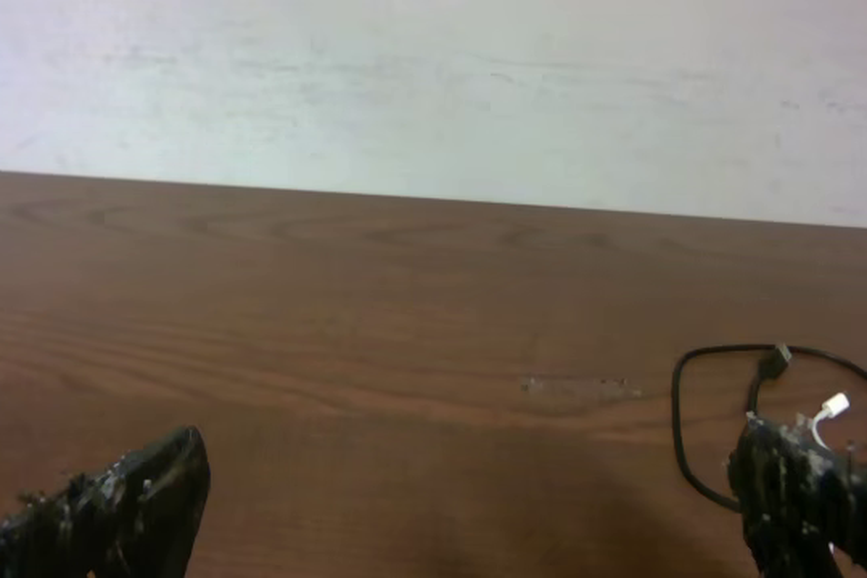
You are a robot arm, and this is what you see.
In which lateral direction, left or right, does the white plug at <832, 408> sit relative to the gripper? right
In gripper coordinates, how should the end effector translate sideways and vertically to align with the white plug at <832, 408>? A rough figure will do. 25 cm to the right; 14 cm down
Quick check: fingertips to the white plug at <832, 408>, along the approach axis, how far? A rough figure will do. roughly 21 cm
